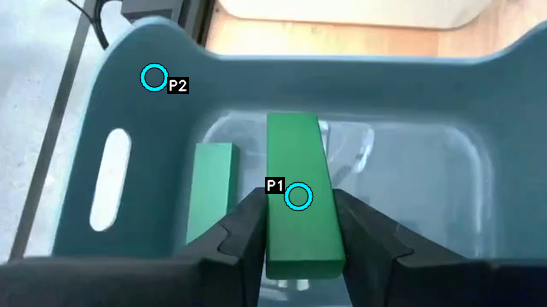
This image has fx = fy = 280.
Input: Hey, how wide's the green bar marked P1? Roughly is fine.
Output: 2cm
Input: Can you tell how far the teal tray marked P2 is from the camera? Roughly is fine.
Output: 14cm
